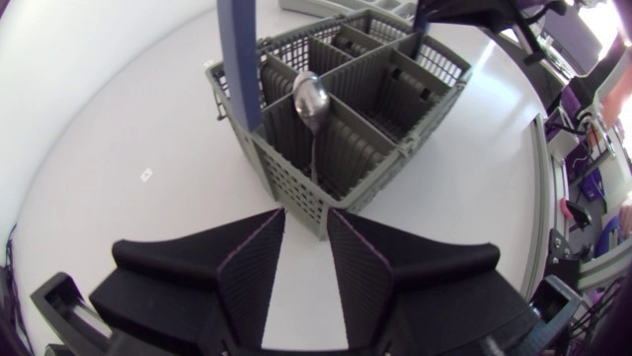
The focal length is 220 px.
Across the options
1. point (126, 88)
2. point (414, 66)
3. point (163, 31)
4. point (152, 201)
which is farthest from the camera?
point (163, 31)

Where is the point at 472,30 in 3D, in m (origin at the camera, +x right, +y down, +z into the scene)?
(0.578, -0.458, 0.518)

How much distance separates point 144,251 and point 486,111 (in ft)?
1.53

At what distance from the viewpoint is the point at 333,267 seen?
194 mm

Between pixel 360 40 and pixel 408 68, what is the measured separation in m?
0.06

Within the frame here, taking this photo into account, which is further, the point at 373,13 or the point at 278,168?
the point at 373,13

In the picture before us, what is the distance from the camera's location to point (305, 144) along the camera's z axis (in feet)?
0.70

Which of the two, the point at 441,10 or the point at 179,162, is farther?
the point at 179,162

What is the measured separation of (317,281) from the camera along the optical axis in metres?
0.19

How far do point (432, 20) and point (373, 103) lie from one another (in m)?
0.13

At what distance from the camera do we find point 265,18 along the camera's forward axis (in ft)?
1.49

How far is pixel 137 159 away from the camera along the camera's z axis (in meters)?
0.26

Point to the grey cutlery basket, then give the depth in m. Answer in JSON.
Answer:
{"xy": [295, 183], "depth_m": 0.139}

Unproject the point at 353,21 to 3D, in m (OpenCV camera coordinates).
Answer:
(0.060, -0.180, 0.244)

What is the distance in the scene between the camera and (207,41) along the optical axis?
407 millimetres

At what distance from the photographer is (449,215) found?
0.22 m

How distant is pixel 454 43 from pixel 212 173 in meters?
0.62

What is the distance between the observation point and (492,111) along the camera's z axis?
0.31 metres
